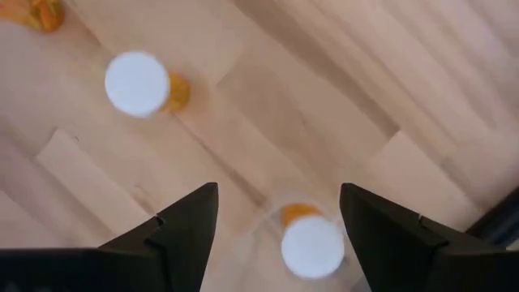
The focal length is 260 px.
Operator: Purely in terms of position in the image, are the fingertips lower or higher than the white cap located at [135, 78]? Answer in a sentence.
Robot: In the image, the fingertips appear lower than the white cap located at [135, 78].
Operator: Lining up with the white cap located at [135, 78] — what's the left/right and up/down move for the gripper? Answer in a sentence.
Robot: The offset is 0.098 metres to the left and 0.037 metres up.
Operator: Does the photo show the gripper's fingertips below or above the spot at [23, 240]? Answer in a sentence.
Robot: The gripper's fingertips appear above the spot at [23, 240] in the photo.
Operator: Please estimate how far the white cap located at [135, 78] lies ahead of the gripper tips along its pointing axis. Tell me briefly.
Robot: 0.094 metres from the fingertips.
